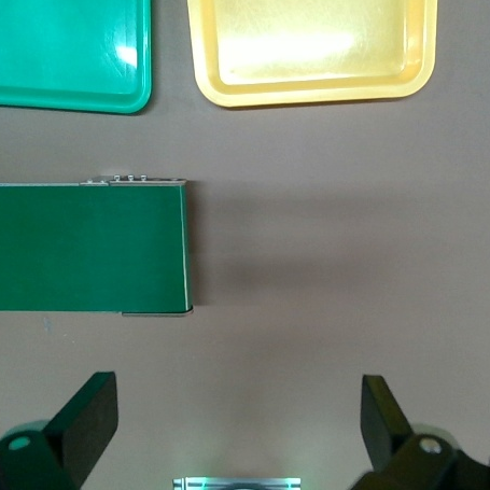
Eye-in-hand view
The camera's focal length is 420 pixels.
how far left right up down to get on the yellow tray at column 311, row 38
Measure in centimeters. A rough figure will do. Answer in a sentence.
The horizontal and vertical correction to target the yellow tray at column 311, row 38 is 6 cm to the right and 24 cm up.
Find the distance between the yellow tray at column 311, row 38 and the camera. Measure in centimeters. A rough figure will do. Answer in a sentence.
The yellow tray at column 311, row 38 sits 47 cm from the camera.
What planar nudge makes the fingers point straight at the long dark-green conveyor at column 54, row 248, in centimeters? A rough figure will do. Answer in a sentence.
Before approaching the long dark-green conveyor at column 54, row 248, the arm must first move 23 cm to the left and 1 cm up.
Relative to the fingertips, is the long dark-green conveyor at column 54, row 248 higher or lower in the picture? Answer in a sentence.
The long dark-green conveyor at column 54, row 248 is higher in the picture.
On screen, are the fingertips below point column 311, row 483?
No.
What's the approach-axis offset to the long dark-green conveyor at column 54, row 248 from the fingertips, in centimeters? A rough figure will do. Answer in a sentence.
Only counting the approach direction, the long dark-green conveyor at column 54, row 248 is forward of the fingertip plane by 31 cm.
